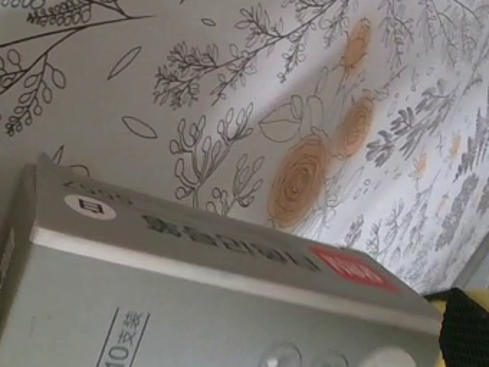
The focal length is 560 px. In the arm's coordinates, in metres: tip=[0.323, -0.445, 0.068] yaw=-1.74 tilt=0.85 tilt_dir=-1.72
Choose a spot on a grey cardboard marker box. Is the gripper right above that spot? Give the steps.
Grey cardboard marker box: pixel (202, 334)
Spot straight below the gripper: (212, 318)
Gap right in the picture ≈ 0.000 m
Gap up in the picture ≈ -0.003 m
Picture right, in the arm's axes = (cos(yaw), sin(yaw)) = (cos(-1.74), sin(-1.74)) = (-0.168, -0.986)
Picture up, in the arm's axes = (-sin(yaw), cos(yaw)) = (0.986, -0.168)
Move = gap right × picture right + gap up × picture up = 0.000 × (-0.168, -0.986) + (-0.003) × (0.986, -0.168) = (-0.003, 0.001) m
Goal = tip + move = (0.323, -0.445) + (-0.003, 0.001) = (0.320, -0.444) m
Length of the move = √((-0.003)² + 0.001²) = 0.003 m
Lined up (within 0.02 m)? 0.003 < 0.02, so yes
